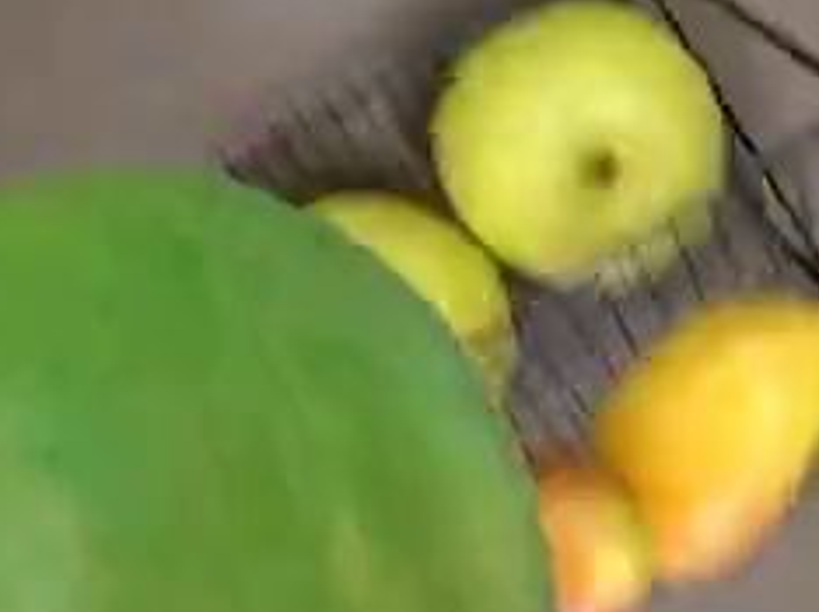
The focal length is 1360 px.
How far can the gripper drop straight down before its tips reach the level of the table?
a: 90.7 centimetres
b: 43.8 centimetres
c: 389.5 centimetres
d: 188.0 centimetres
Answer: b
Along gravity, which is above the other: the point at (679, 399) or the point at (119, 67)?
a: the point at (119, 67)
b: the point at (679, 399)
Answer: b
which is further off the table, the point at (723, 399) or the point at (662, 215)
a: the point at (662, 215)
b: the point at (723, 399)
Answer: b
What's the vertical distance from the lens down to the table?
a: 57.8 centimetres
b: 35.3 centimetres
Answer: a
